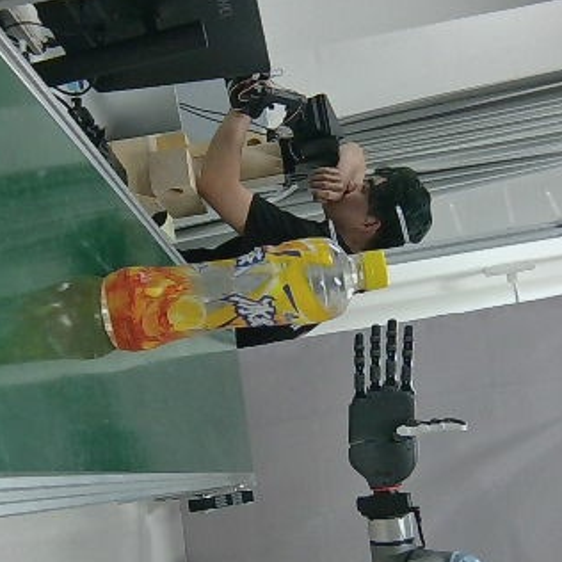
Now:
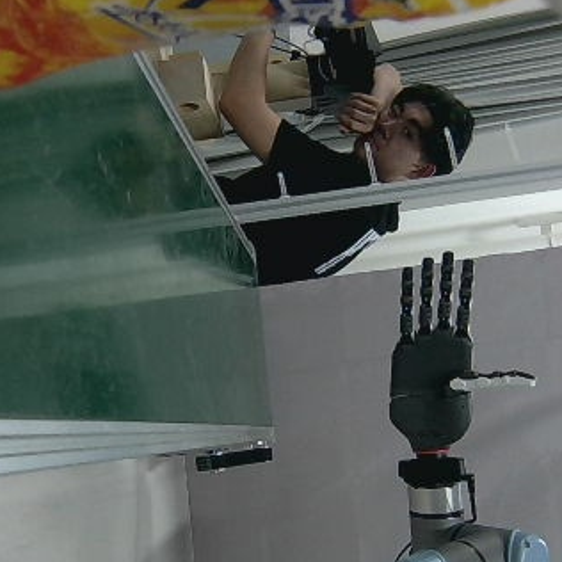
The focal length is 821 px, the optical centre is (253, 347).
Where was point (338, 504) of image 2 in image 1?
[315, 538]
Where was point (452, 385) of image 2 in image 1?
[399, 431]
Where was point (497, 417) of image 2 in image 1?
[449, 457]
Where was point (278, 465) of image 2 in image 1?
[260, 505]
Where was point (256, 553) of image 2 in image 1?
out of view
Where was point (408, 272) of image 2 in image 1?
[359, 338]
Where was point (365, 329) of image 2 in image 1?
[333, 384]
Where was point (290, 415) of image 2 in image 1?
[271, 461]
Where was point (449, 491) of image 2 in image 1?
[400, 522]
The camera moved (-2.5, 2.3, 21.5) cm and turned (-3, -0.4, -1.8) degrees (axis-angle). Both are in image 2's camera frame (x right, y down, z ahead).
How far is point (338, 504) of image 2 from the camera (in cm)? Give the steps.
Same point in image 1: (315, 538)
Lens distortion: small
Corrected for the turn = (315, 538) rotated by (3, 0.4, 1.8) degrees = (315, 495)
Parallax in x = 315 - 338 = -23 px
Pixels from centre = 315 - 253 = 62 px
Depth = (focal length · move right - pixels from centre · move ahead) / parallax = (821 · (-2.5) - 62 · 21.5) / (-23) = (-2052.5 - 1333) / (-23) = -3385.5 / (-23) = 147.2 cm
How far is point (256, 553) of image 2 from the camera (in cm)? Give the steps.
Same point in image 1: out of view, so can't triangulate
Depth by eye ≈ 146.3 cm
